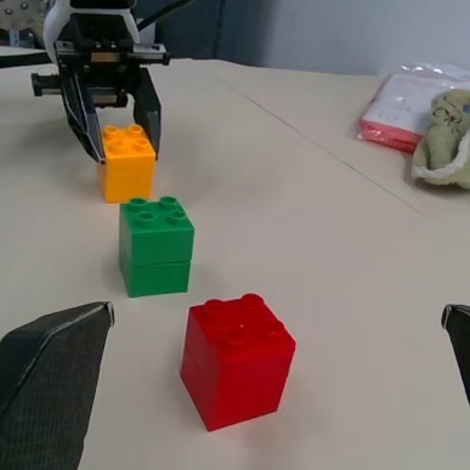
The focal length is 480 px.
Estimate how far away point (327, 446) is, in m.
0.189
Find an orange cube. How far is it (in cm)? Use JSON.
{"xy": [130, 157], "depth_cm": 29.9}
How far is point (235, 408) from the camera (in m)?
0.182
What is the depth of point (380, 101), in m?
0.613
